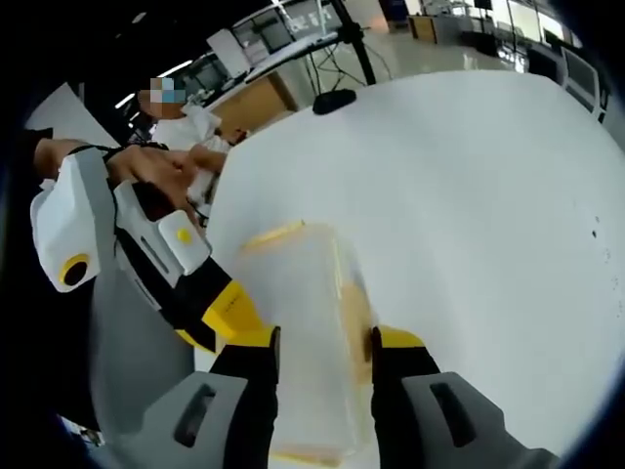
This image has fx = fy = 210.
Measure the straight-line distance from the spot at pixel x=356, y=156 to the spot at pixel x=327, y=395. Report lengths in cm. It comes to 29.4 cm.
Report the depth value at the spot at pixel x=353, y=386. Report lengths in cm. Roughly 14.7 cm from the viewpoint.
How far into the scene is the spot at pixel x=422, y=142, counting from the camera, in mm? Depth: 244 mm.
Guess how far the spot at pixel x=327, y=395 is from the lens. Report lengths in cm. I'd estimate 15.0 cm.
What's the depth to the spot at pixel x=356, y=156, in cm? About 27.7 cm.
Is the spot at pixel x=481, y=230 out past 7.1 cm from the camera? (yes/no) Yes
